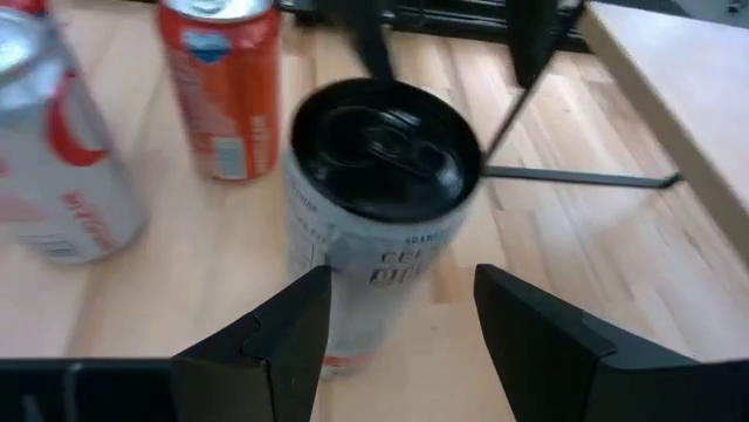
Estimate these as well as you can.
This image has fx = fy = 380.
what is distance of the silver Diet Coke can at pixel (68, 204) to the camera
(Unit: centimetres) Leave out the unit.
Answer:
18.2
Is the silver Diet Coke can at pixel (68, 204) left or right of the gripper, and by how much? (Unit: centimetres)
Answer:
15.7 to the left
